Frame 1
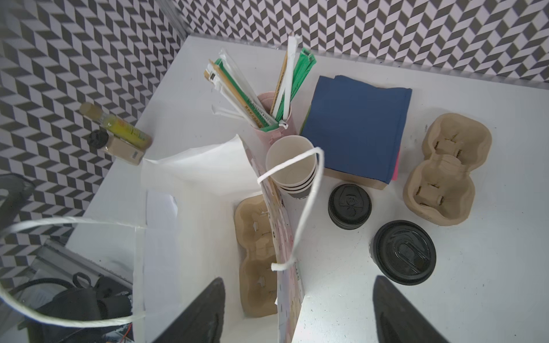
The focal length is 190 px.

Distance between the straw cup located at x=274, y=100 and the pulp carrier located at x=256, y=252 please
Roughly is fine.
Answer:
30 centimeters
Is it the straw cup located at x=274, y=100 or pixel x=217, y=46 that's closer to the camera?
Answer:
The straw cup located at x=274, y=100
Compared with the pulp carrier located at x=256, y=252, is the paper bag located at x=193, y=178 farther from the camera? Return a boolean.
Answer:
False
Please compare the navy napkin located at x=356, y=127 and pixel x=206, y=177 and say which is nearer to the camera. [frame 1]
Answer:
Pixel x=206, y=177
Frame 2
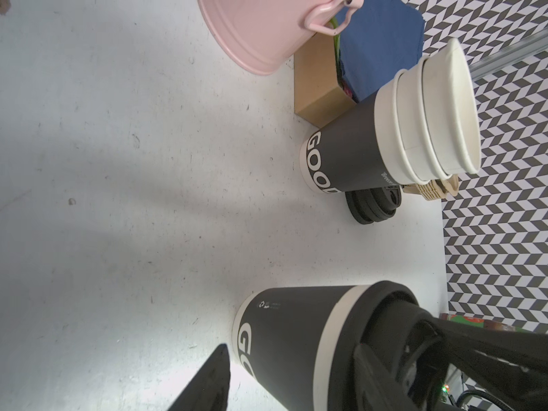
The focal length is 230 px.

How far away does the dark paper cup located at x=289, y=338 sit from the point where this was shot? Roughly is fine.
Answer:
12 centimeters
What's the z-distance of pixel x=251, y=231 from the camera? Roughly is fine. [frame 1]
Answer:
41 centimeters
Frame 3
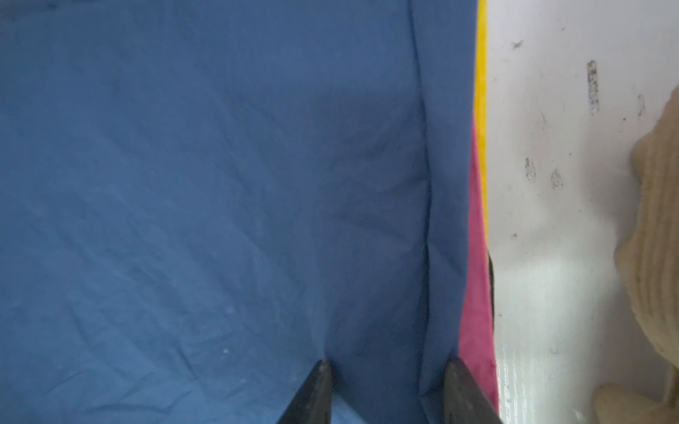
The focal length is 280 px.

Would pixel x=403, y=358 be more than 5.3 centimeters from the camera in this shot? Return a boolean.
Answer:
True
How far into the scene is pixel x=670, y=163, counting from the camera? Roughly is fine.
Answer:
8 centimeters
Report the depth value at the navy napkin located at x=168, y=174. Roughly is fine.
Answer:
9 centimeters
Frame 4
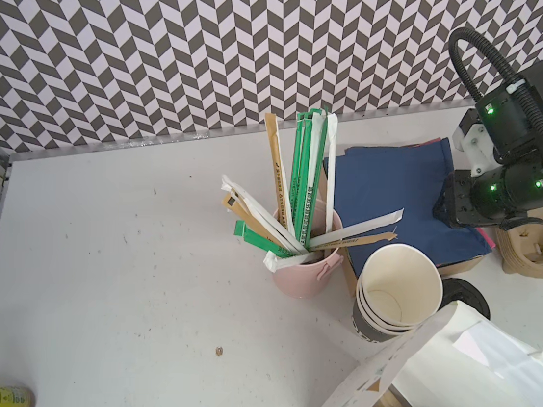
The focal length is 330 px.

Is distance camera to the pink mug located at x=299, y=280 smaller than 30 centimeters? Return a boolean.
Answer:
False
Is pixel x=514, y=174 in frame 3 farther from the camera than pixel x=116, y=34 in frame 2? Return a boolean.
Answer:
False
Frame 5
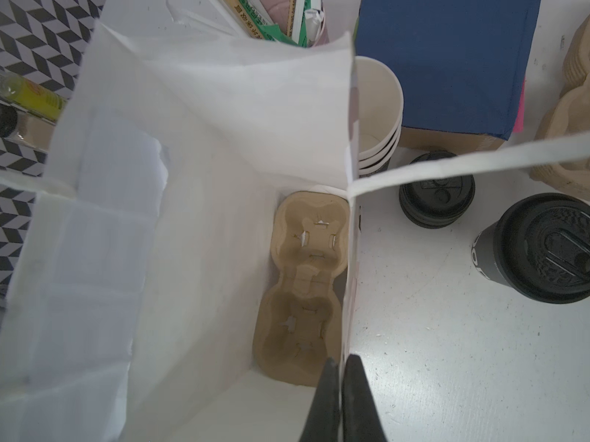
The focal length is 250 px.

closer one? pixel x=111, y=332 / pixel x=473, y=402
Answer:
Pixel x=111, y=332
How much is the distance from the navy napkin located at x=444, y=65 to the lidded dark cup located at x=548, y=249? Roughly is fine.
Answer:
23 centimeters
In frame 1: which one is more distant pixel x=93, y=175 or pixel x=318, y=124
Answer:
Pixel x=93, y=175
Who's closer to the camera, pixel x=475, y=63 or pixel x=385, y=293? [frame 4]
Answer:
Pixel x=385, y=293
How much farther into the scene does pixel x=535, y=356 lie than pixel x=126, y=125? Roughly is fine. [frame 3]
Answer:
4 centimeters
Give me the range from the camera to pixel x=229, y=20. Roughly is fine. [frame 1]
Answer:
60 centimeters
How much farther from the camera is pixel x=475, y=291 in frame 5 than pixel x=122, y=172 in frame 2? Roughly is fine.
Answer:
14 centimeters
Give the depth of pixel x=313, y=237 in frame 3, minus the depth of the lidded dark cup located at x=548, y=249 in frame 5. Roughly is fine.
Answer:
-10 centimeters
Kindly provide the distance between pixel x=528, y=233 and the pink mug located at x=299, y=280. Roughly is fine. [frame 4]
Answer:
38 centimeters
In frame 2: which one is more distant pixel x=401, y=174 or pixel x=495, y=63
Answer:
Pixel x=495, y=63
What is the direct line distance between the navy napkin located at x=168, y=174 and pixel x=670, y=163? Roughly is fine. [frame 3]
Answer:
16 centimeters
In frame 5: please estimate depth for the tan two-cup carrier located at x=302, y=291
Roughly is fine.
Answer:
30 centimeters
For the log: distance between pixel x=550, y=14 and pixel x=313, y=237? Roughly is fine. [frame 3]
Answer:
14 centimeters
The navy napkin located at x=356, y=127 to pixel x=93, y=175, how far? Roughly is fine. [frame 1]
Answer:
76 centimeters
